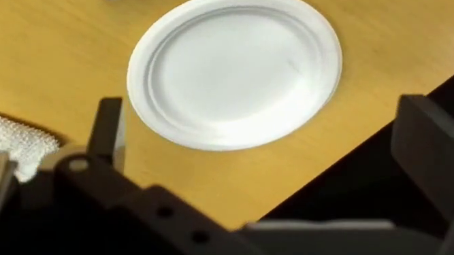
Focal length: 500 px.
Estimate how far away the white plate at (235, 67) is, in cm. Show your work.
Real span ≈ 17.3 cm
Edges: (128, 69), (340, 69)
Span in the image = 340 - 128 = 212 px
Distance from the camera = focal length * real span / span in the image = 500 * 17.3 / 212 = 40.8 cm
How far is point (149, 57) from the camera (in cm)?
39.6
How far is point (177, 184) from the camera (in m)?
0.510
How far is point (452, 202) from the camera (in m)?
0.130
